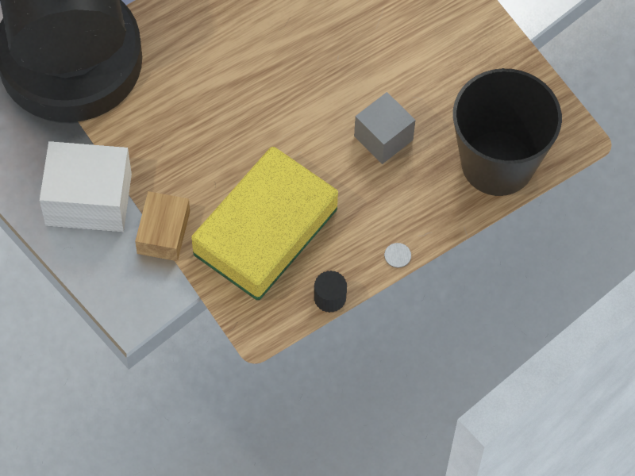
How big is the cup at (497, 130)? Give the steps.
Actual size ≈ 10.4 cm
Endpoints: (466, 179), (533, 75)
Size in the image = √((533 - 466)² + (179 - 75)²) = 124 px
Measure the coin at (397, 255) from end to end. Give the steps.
Actual size ≈ 2.2 cm
Endpoints: (384, 255), (410, 255)
Size in the image = 410 - 384 = 26 px
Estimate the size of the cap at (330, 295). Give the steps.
Actual size ≈ 3.4 cm
Endpoints: (330, 270), (330, 312)
Size in the image = 312 - 270 = 42 px
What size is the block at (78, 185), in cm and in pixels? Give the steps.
Actual size ≈ 7.2 cm
Endpoints: (42, 183), (128, 190)
Size in the image = √((128 - 42)² + (190 - 183)²) = 86 px
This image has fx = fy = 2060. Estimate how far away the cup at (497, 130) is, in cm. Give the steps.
Depth = focal length × actual size / size in the image = 2060 × 10.4 / 124 = 172.8 cm
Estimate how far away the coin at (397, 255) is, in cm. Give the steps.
Depth = focal length × actual size / size in the image = 2060 × 2.2 / 26 = 174.3 cm
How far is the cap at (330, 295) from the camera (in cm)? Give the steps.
Depth = focal length × actual size / size in the image = 2060 × 3.4 / 42 = 166.8 cm
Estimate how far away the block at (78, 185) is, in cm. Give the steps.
Depth = focal length × actual size / size in the image = 2060 × 7.2 / 86 = 172.5 cm
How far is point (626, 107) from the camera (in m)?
2.514
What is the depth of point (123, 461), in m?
2.308
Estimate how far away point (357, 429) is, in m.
2.328
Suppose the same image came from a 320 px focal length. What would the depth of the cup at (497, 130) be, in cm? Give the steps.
Depth = focal length × actual size / size in the image = 320 × 10.4 / 124 = 26.8 cm
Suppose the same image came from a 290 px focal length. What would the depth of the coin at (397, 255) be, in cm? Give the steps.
Depth = focal length × actual size / size in the image = 290 × 2.2 / 26 = 24.5 cm
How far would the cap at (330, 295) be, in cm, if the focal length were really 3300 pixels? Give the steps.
Depth = focal length × actual size / size in the image = 3300 × 3.4 / 42 = 267.1 cm
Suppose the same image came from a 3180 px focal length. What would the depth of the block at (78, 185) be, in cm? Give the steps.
Depth = focal length × actual size / size in the image = 3180 × 7.2 / 86 = 266.2 cm
